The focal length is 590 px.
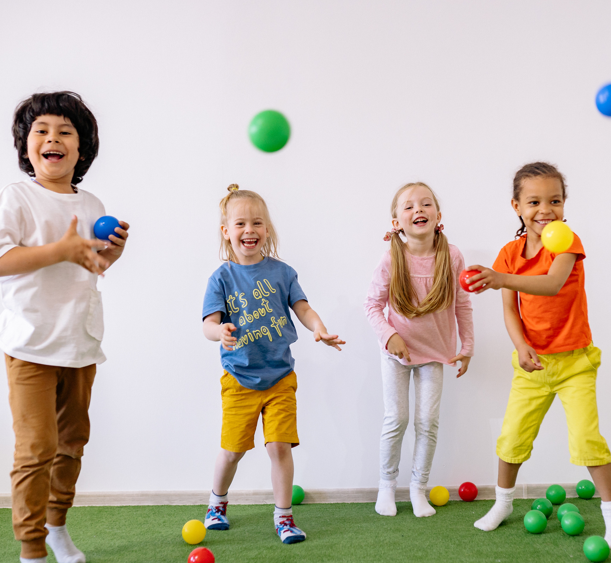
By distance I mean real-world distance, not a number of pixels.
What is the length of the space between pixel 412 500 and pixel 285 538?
62 centimetres

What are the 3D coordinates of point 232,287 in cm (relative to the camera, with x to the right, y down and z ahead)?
(-27, 2, 218)

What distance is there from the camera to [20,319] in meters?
1.63

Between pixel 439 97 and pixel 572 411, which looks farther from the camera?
pixel 439 97

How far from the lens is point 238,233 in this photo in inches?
85.9

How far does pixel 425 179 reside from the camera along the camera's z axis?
2608mm

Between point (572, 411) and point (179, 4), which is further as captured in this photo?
point (179, 4)

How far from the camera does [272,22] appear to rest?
2625 millimetres

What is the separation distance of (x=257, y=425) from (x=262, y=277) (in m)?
0.73

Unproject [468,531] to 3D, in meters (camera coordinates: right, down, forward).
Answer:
(0.57, 0.87, 2.06)

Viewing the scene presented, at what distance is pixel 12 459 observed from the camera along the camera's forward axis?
2.56 meters

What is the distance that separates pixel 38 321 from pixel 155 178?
113 cm

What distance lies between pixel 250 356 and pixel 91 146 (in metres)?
0.88

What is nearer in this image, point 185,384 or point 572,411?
point 572,411

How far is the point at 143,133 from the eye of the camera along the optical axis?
2620mm

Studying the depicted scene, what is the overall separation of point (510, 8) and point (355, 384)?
1.80 m

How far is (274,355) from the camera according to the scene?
2.13 m

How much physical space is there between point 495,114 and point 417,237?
2.39ft

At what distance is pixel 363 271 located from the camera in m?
2.60

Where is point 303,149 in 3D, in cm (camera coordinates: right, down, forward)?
(-1, -58, 262)

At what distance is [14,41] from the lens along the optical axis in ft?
8.65
